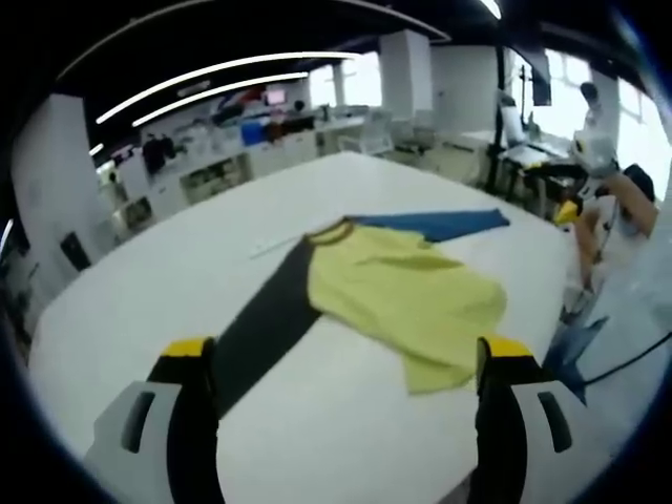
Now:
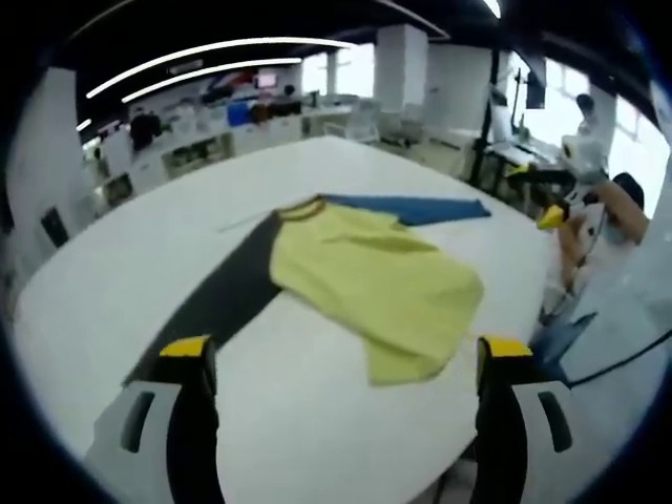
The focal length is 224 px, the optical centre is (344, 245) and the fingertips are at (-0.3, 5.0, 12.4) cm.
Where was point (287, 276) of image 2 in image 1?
[325, 300]
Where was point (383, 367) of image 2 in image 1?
[419, 379]
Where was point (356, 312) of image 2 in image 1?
[392, 330]
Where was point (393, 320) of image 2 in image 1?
[426, 336]
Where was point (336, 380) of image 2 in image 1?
[377, 393]
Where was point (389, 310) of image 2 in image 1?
[422, 326]
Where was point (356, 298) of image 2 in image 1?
[391, 318]
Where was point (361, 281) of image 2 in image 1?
[395, 301]
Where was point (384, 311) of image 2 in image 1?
[418, 327]
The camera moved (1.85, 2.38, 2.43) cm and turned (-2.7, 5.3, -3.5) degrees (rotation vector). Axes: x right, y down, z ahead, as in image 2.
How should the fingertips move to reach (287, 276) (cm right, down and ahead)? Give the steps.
Match in image 1: (325, 300)
Lens distortion: too large to triangulate
Depth ≈ 33.6 cm
Right of the camera ≈ -8.9 cm
Down from the camera ≈ 4.8 cm
Offset = (right, down, depth) - fingertips = (-8.9, 4.8, 33.6) - (-0.3, 5.0, 12.4) = (-8.6, -0.2, 21.2) cm
Would the fingertips close on that exact spot? no
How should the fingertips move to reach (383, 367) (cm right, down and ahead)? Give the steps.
Match in image 1: (419, 379)
Lens distortion: too large to triangulate
Depth ≈ 23.1 cm
Right of the camera ≈ 4.5 cm
Down from the camera ≈ 14.2 cm
Offset = (right, down, depth) - fingertips = (4.5, 14.2, 23.1) - (-0.3, 5.0, 12.4) = (4.8, 9.2, 10.7) cm
Would the fingertips close on that exact spot? no
